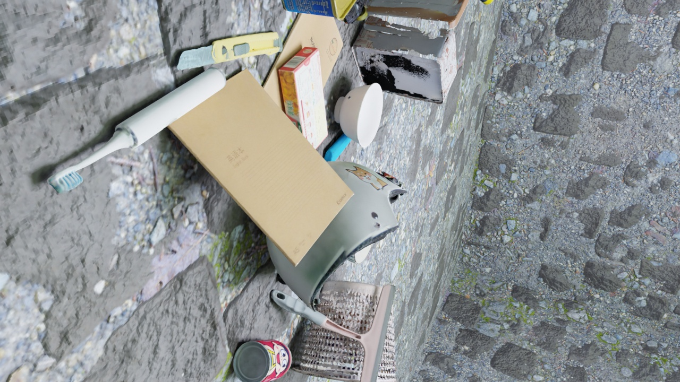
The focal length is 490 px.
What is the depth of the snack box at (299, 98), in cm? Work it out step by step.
Edge pixels: (302, 47), (315, 148)
Physical size parallel to the image plane: about 15.5 cm
Size in pixels = sqrt((315 - 302)^2 + (148 - 47)^2) = 102 px
Distance from the camera = focal length * physical size / size in pixels = 490 * 15.5 / 102 = 74.5 cm
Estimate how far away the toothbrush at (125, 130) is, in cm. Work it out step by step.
Edge pixels: (52, 185), (223, 72)
Physical size parallel to the image plane: about 19.8 cm
Size in pixels = sqrt((223 - 52)^2 + (185 - 72)^2) = 205 px
Distance from the camera = focal length * physical size / size in pixels = 490 * 19.8 / 205 = 47.3 cm
